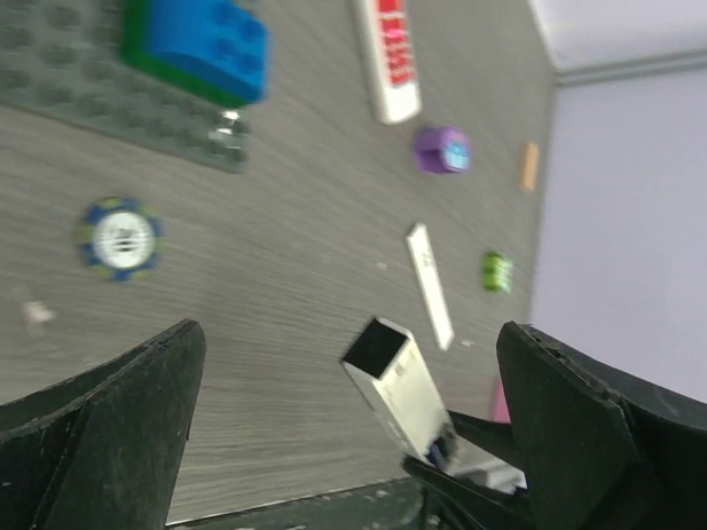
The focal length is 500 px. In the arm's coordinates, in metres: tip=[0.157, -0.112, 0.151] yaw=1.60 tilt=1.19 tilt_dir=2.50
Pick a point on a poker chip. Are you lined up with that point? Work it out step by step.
Poker chip: pixel (120, 231)
Where the gripper would land if it went straight down: (95, 306)
Error right in the image: about 0.012 m
Error up in the image: about 0.034 m
Image right, in the arm's axes = (cos(yaw), sin(yaw)) = (cos(1.60), sin(1.60)) = (-0.029, 1.000)
Image up, in the arm's axes = (-sin(yaw), cos(yaw)) = (-1.000, -0.029)
Move = error right * image right + error up * image up = 0.012 * (-0.029, 1.000) + 0.034 * (-1.000, -0.029) = (-0.034, 0.011) m
New position = tip + move = (0.157, -0.112) + (-0.034, 0.011) = (0.123, -0.101) m
Distance to move = sqrt((-0.034)^2 + 0.011^2) = 0.036 m
Lined up (within 0.02 m)? 0.036 >= 0.02, so no
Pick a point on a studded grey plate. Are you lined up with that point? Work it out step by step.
Studded grey plate: pixel (53, 73)
Where the gripper would land if it went straight down: (95, 306)
Error right in the image: about -0.020 m
Error up in the image: about 0.097 m
Image right, in the arm's axes = (cos(yaw), sin(yaw)) = (cos(1.60), sin(1.60)) = (-0.029, 1.000)
Image up, in the arm's axes = (-sin(yaw), cos(yaw)) = (-1.000, -0.029)
Move = error right * image right + error up * image up = -0.020 * (-0.029, 1.000) + 0.097 * (-1.000, -0.029) = (-0.096, -0.023) m
New position = tip + move = (0.157, -0.112) + (-0.096, -0.023) = (0.061, -0.135) m
Distance to move = sqrt((-0.096)^2 + (-0.023)^2) = 0.099 m
Lined up (within 0.02 m)? 0.099 >= 0.02, so no
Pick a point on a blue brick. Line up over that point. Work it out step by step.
Blue brick: pixel (209, 37)
Where the gripper would land if it went straight down: (95, 306)
Error right in the image: about 0.025 m
Error up in the image: about 0.118 m
Image right, in the arm's axes = (cos(yaw), sin(yaw)) = (cos(1.60), sin(1.60)) = (-0.029, 1.000)
Image up, in the arm's axes = (-sin(yaw), cos(yaw)) = (-1.000, -0.029)
Move = error right * image right + error up * image up = 0.025 * (-0.029, 1.000) + 0.118 * (-1.000, -0.029) = (-0.119, 0.022) m
New position = tip + move = (0.157, -0.112) + (-0.119, 0.022) = (0.038, -0.090) m
Distance to move = sqrt((-0.119)^2 + 0.022^2) = 0.121 m
Already lined up (within 0.02 m)? 0.121 >= 0.02, so no
